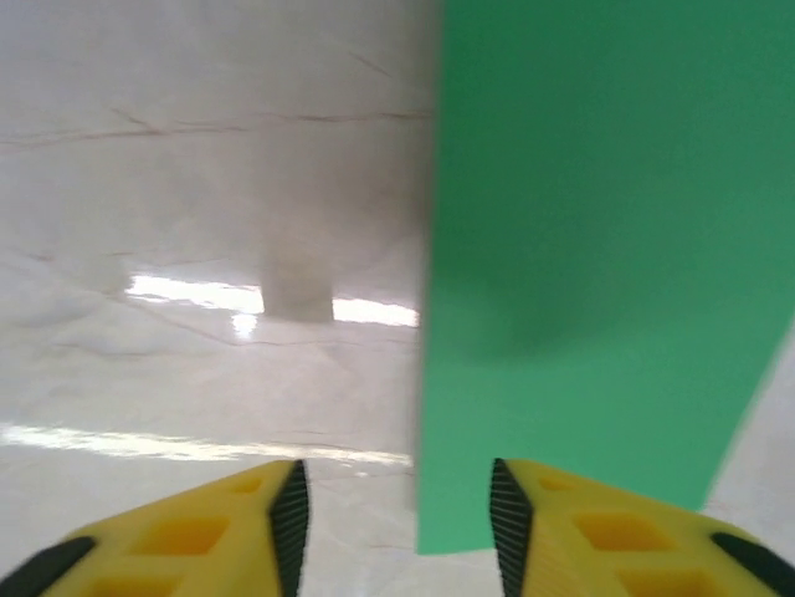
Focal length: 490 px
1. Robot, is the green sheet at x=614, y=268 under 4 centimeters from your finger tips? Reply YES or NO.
NO
